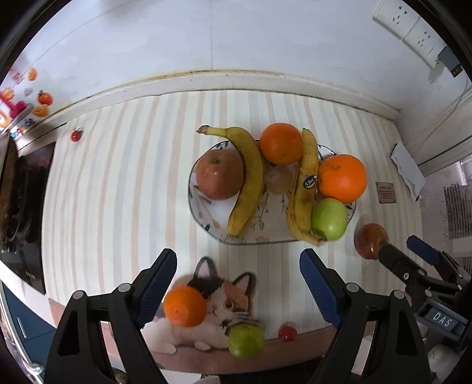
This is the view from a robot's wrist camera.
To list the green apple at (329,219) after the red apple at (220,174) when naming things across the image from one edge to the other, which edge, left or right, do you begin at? left
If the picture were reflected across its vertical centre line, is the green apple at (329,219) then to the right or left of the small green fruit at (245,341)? left
